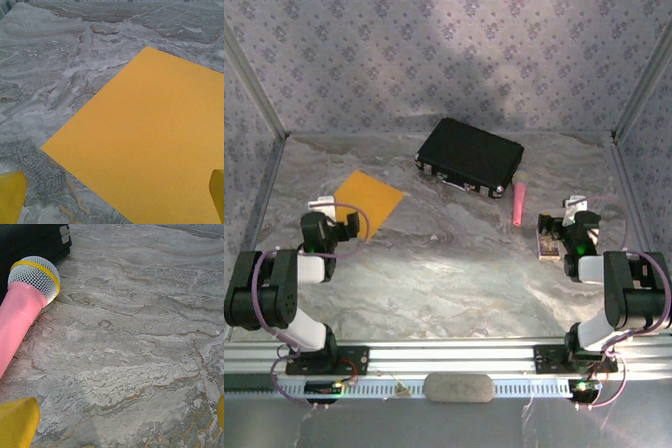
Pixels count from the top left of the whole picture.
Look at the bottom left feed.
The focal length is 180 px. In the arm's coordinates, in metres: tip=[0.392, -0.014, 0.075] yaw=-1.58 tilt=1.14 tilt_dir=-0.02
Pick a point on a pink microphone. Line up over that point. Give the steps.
Pink microphone: at (9, 326)
Where the gripper would land: (127, 432)
Error right in the picture ≈ -0.102 m
Error up in the picture ≈ 0.076 m
Picture right, in the arm's axes = (cos(yaw), sin(yaw)) = (cos(-1.58), sin(-1.58)) = (-0.009, -1.000)
Picture up, in the arm's axes = (-sin(yaw), cos(yaw)) = (1.000, -0.009)
Move = error right * picture right + error up * picture up = -0.102 * (-0.009, -1.000) + 0.076 * (1.000, -0.009) = (0.077, 0.101) m
New position = tip + move = (0.392, -0.014) + (0.077, 0.101) = (0.469, 0.087) m
Distance to move = sqrt(0.077^2 + 0.101^2) = 0.127 m
Lined up before the move (within 0.02 m)? 0.127 >= 0.02, so no
